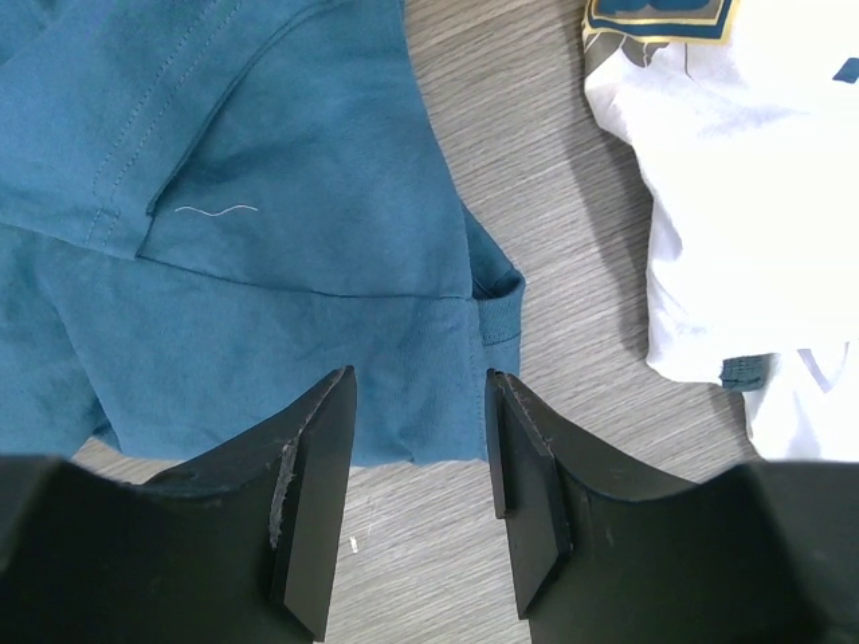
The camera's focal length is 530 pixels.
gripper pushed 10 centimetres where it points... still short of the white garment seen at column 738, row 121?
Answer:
No.
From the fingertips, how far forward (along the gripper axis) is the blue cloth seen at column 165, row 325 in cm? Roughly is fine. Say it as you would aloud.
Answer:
Five centimetres.
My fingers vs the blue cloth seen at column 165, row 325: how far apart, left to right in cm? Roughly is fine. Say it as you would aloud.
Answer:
Left eleven centimetres.
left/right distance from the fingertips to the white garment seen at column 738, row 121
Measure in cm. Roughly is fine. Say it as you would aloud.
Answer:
Right ten centimetres.
